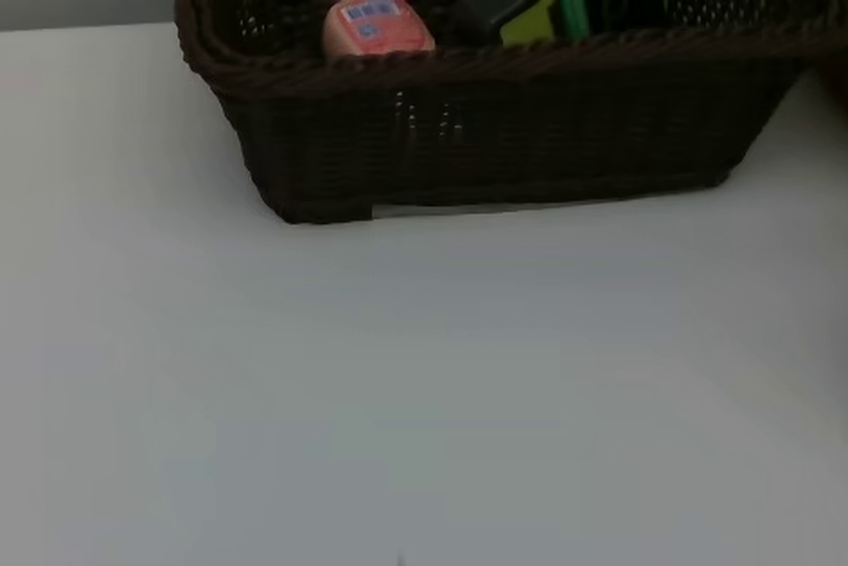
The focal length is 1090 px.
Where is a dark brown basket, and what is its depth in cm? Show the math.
Location: (511, 135)
Opposite edges: (223, 112), (773, 112)
Span in the image = 773 − 223 = 550 px
Physical span ≈ 25.5 cm
Distance from the camera = focal length × physical span ÷ span in the image = 1090 × 25.5 ÷ 550 = 50.5 cm
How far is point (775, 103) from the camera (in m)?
0.509
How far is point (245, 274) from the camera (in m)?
0.528
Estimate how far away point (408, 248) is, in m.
0.538
